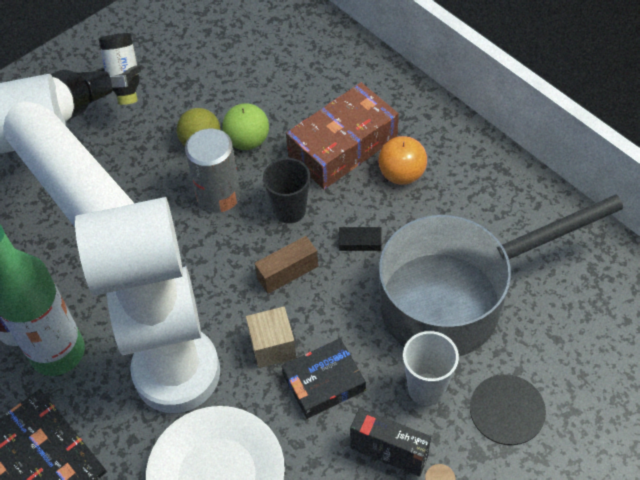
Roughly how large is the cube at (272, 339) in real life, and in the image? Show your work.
Actual size ≈ 7.0 cm
Opposite edges: (265, 312), (278, 362)
Size in the image = √((278 − 265)² + (362 − 312)²) = 52 px
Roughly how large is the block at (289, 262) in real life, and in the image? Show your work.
Actual size ≈ 9.0 cm
Opposite edges: (258, 280), (315, 249)
Size in the image = √((315 − 258)² + (280 − 249)²) = 65 px
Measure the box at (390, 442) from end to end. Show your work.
Actual size ≈ 9.8 cm
Opposite edges: (351, 427), (427, 457)
Size in the image = √((427 − 351)² + (457 − 427)²) = 82 px
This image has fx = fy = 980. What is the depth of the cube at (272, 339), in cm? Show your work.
Distance from the camera = focal length × actual size ÷ size in the image = 980 × 7.0 ÷ 52 = 131.9 cm
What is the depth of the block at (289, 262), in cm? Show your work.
Distance from the camera = focal length × actual size ÷ size in the image = 980 × 9.0 ÷ 65 = 135.7 cm
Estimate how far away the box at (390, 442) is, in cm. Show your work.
Distance from the camera = focal length × actual size ÷ size in the image = 980 × 9.8 ÷ 82 = 117.1 cm
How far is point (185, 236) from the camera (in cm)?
143.6
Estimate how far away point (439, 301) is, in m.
1.36
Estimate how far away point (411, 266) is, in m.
1.39
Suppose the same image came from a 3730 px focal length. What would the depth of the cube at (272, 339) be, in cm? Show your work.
Distance from the camera = focal length × actual size ÷ size in the image = 3730 × 7.0 ÷ 52 = 502.1 cm
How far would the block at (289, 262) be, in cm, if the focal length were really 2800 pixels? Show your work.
Distance from the camera = focal length × actual size ÷ size in the image = 2800 × 9.0 ÷ 65 = 387.7 cm
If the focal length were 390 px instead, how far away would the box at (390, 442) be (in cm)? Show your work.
Distance from the camera = focal length × actual size ÷ size in the image = 390 × 9.8 ÷ 82 = 46.6 cm
